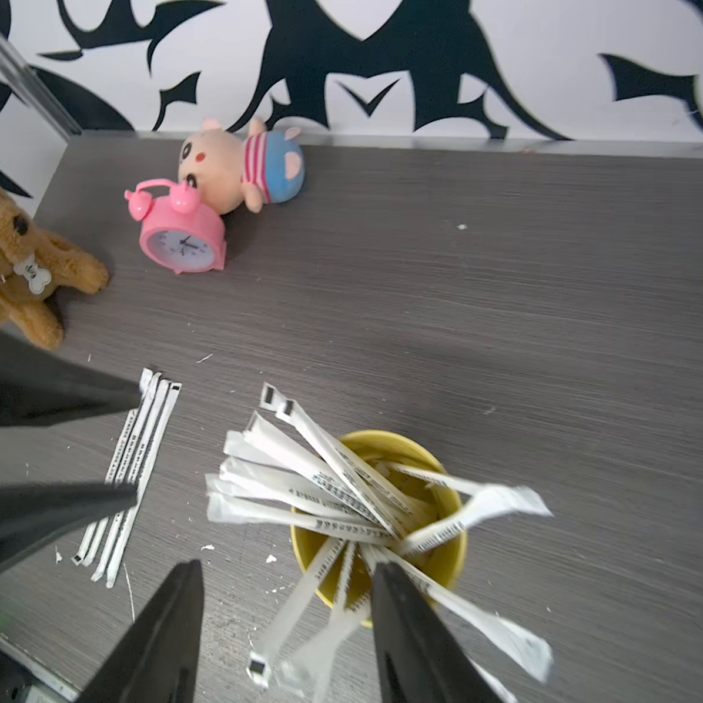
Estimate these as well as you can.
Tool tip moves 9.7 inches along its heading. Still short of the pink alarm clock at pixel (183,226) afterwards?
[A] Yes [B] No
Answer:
A
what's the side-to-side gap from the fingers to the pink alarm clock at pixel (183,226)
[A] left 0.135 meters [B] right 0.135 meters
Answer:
A
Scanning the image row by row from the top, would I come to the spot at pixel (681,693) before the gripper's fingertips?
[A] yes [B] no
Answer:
B
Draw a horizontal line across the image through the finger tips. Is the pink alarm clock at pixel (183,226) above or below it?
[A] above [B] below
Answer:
A
